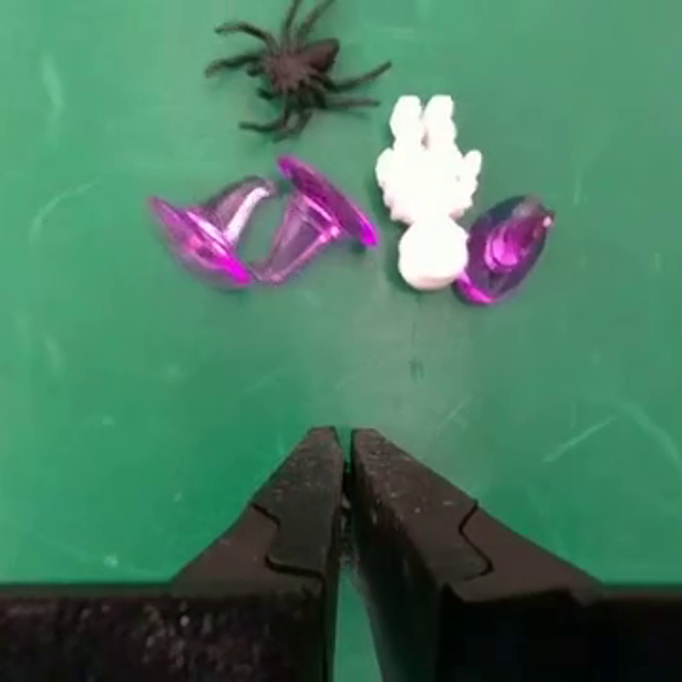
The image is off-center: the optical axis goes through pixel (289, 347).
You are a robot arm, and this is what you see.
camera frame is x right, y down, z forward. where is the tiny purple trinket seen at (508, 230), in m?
(0.043, -0.023, 0.120)
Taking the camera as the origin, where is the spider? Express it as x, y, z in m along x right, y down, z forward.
(0.001, -0.056, 0.121)
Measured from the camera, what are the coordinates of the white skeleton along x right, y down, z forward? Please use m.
(0.026, -0.033, 0.115)
